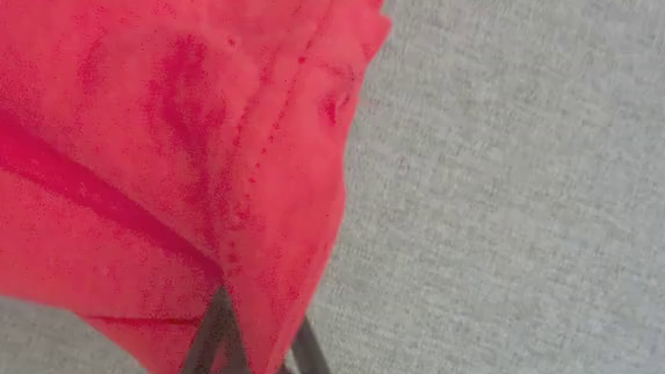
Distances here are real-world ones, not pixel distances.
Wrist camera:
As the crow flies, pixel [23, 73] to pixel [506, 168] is 12.8 cm.
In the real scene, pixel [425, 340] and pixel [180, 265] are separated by 7.0 cm, point to point.
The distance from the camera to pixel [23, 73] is 13.2 cm.
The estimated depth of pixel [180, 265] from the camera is 13.6 cm.
